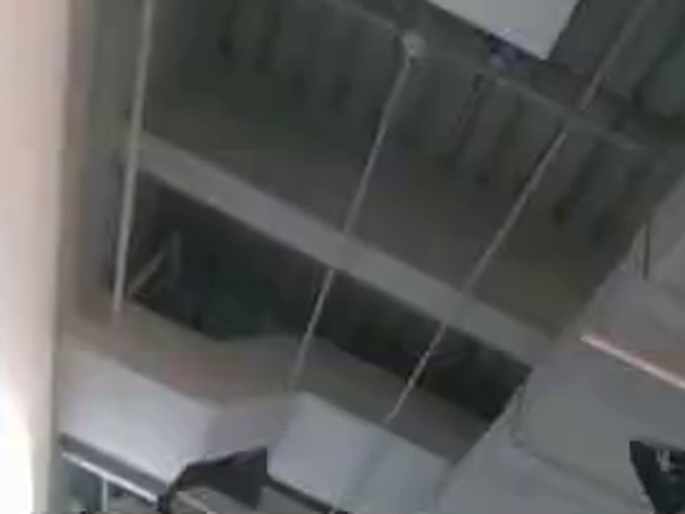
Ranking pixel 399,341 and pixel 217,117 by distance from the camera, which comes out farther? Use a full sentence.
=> Between pixel 399,341 and pixel 217,117, the one lying at greater depth is pixel 399,341.
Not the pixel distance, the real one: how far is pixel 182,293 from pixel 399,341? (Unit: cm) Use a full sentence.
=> The vector from pixel 182,293 to pixel 399,341 has a length of 147 centimetres.
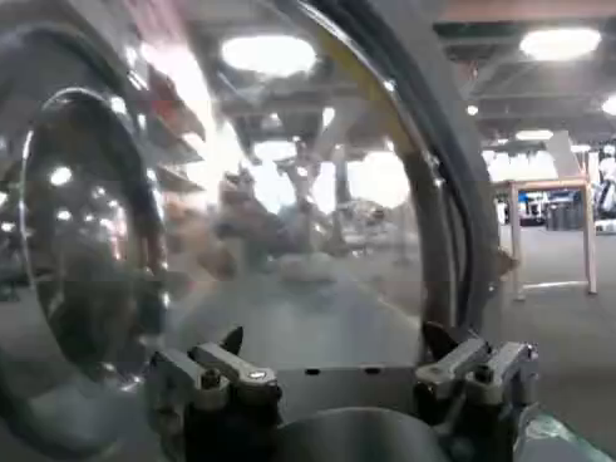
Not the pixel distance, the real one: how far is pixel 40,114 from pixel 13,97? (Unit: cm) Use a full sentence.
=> The vector from pixel 40,114 to pixel 13,97 has a length of 5 centimetres.
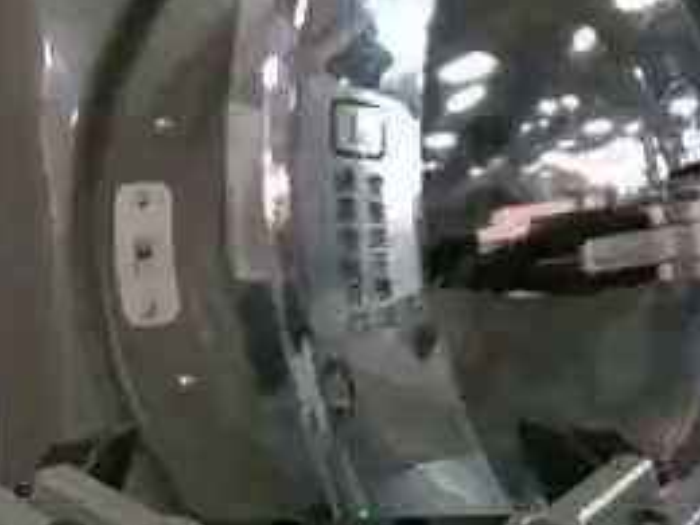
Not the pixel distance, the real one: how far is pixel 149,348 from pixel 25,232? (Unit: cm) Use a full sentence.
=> The vector from pixel 149,348 to pixel 25,232 has a length of 10 centimetres.
